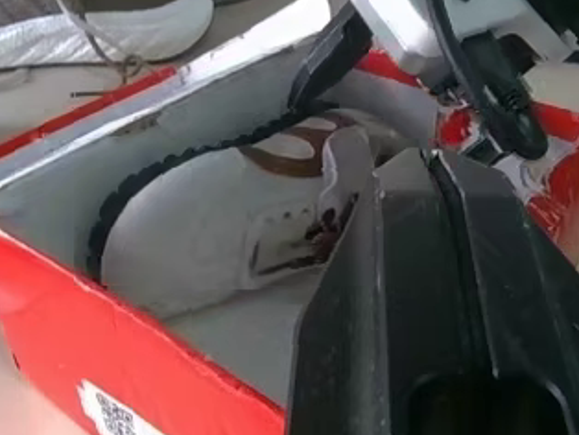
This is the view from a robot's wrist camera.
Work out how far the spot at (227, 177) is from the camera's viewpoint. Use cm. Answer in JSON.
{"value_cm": 29.3}
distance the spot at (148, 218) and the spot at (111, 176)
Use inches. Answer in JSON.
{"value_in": 1.0}
